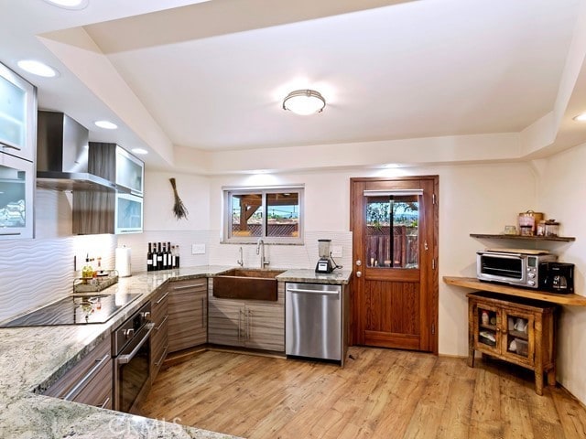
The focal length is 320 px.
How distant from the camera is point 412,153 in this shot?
11.2ft

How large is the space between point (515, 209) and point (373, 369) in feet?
7.30

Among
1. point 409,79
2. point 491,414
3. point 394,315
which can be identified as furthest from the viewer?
point 394,315

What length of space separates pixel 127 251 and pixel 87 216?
81cm

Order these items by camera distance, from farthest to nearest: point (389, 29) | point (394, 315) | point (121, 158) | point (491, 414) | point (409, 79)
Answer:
point (394, 315) > point (121, 158) > point (491, 414) > point (409, 79) > point (389, 29)

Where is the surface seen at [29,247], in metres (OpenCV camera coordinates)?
(-1.74, 0.18, 2.12)

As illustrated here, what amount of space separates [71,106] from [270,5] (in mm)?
1374

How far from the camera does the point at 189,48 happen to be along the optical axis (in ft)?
5.78

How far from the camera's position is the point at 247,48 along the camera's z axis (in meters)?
1.75

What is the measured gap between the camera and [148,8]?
3.99ft

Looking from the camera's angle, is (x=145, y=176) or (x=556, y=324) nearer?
(x=556, y=324)

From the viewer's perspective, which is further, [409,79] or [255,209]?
[255,209]

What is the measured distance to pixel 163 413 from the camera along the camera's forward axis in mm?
2377

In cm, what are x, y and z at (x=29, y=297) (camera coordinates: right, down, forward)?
(-172, 51, 209)

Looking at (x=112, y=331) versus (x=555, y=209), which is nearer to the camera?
(x=112, y=331)

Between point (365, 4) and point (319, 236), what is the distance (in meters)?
2.79

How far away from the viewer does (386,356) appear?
352 cm

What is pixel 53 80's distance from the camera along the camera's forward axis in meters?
1.62

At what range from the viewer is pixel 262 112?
106 inches

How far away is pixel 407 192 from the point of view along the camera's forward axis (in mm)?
3664

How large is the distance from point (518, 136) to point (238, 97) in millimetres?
2725

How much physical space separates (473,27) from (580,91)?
2.30 ft

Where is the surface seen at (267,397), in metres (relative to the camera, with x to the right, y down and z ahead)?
(-0.21, 1.48, 2.65)
